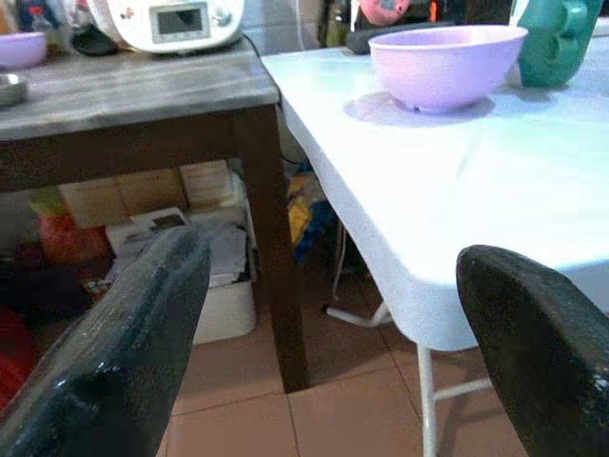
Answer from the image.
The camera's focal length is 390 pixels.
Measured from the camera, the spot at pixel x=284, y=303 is 0.775 m away.
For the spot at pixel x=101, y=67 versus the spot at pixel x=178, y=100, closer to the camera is the spot at pixel x=178, y=100.
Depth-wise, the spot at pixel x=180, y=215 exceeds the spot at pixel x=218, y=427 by 0.176 m.
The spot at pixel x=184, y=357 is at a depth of 0.083 m.
